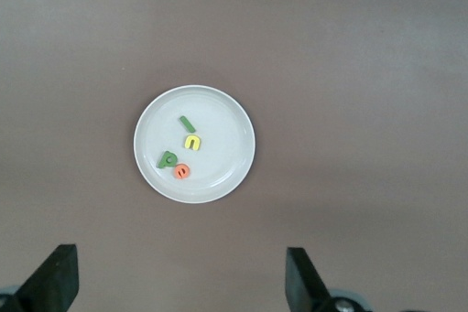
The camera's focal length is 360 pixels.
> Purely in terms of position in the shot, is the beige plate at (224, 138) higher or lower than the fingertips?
higher
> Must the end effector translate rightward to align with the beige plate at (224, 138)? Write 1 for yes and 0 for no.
1
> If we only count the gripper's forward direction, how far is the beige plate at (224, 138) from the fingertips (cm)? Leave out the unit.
43.8
